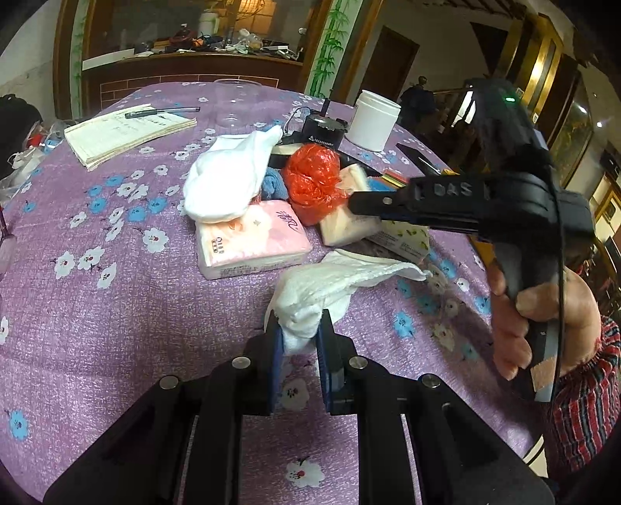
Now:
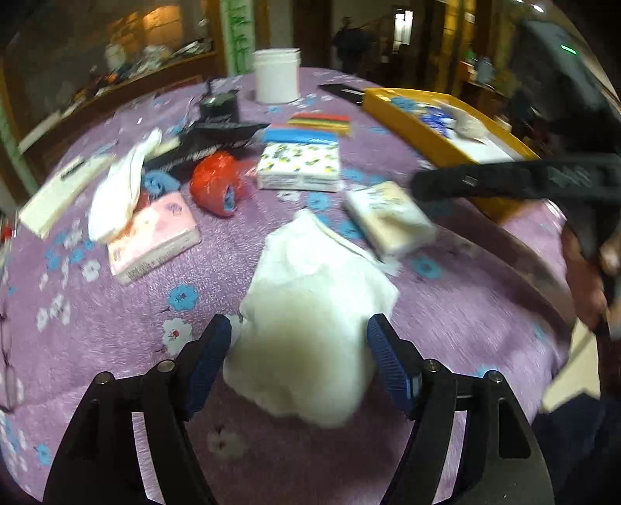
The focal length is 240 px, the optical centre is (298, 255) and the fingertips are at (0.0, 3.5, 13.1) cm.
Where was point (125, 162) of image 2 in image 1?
[247, 146]
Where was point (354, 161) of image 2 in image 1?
[437, 243]
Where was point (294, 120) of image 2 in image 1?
[388, 177]
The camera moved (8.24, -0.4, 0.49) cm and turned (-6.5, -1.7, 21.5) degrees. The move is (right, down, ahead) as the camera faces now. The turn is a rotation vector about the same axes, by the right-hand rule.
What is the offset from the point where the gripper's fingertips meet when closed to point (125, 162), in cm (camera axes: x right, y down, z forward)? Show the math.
In image 1: (247, 146)
Lens distortion: too large to triangulate
Estimated depth ≈ 15.2 cm
Right of the camera ≈ -14.6 cm
Down from the camera ≈ -7.7 cm
Offset = (right, down, depth) - fingertips = (-14.6, -7.7, 15.2) - (0.0, 3.5, 13.1) = (-14.6, -11.2, 2.1) cm
Between the fingers? no
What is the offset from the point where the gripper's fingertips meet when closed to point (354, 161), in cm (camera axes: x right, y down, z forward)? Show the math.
In image 1: (437, 243)
Lens distortion: too large to triangulate
Estimated depth ≈ 24.3 cm
Right of the camera ≈ 6.2 cm
Down from the camera ≈ -10.3 cm
Offset = (right, down, depth) - fingertips = (6.2, -10.3, 24.3) - (0.0, 3.5, 13.1) = (6.2, -13.8, 11.2) cm
Between the fingers? no
